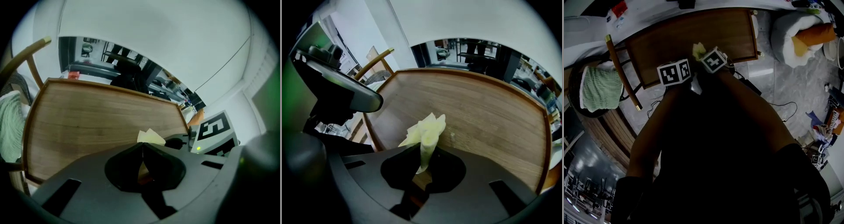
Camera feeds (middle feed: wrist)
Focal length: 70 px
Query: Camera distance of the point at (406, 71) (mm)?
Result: That's 290 mm.
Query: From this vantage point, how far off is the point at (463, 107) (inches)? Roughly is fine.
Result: Its depth is about 5 in.
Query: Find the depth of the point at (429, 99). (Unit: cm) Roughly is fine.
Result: That's 16 cm.
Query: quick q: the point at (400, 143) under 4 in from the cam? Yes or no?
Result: no
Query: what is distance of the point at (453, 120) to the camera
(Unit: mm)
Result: I'd say 118 mm.
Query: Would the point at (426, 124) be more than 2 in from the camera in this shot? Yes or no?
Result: yes
